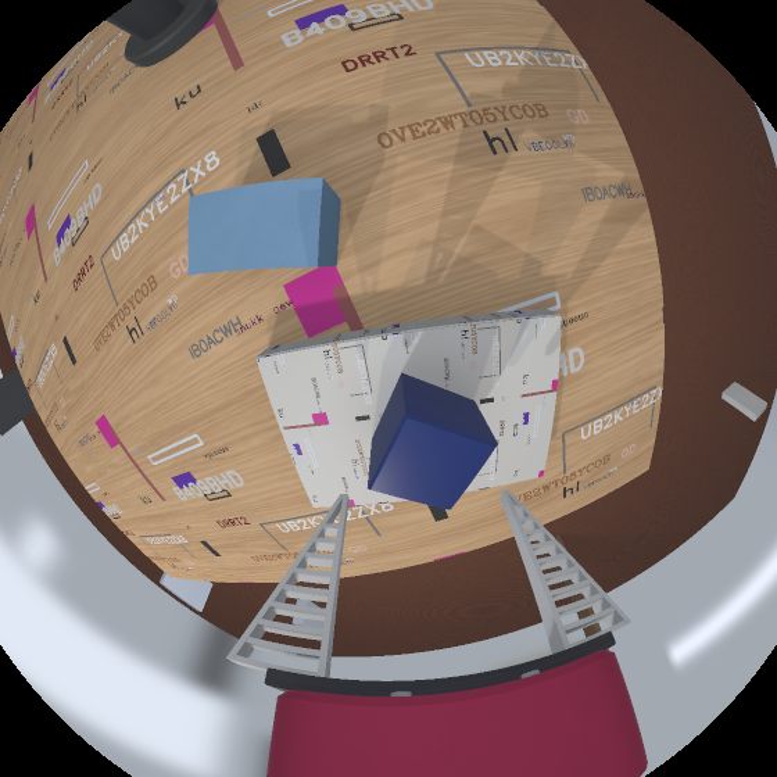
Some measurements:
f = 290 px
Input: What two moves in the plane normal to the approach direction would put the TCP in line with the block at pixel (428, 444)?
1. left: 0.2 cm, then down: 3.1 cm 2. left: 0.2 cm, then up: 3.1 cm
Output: 2
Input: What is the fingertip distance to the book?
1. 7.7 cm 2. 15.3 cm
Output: 1
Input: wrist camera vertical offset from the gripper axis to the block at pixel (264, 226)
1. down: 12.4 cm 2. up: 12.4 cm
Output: 2
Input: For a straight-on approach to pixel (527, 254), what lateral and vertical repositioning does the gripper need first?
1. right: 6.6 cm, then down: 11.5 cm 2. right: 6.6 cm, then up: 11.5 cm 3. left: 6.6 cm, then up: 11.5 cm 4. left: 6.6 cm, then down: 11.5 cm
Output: 2
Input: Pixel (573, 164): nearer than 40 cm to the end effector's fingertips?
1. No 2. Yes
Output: 2
